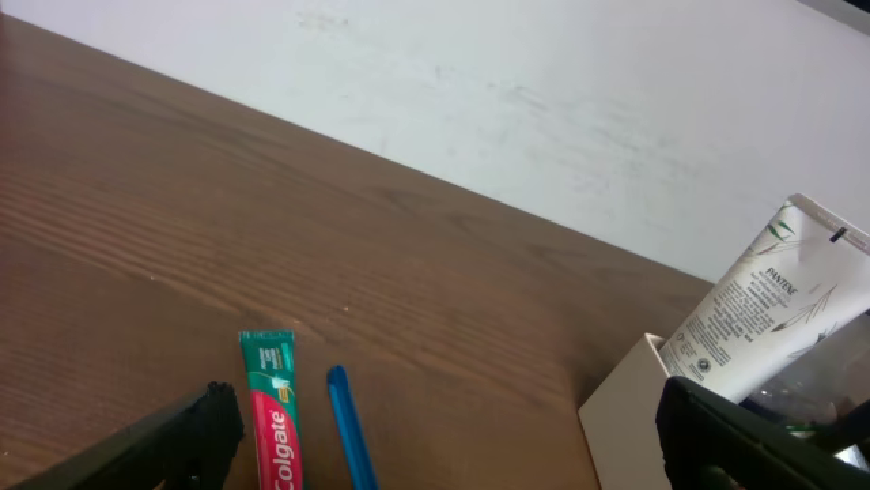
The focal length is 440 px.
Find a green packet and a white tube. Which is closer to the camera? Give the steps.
Green packet: pixel (267, 346), depth: about 27.1 cm
White tube: pixel (793, 291), depth: about 23.1 cm
Depths: 23.1 < 27.1
Closer: white tube
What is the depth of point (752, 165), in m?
0.584
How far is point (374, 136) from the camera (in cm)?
58.5
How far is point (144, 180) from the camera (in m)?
0.377
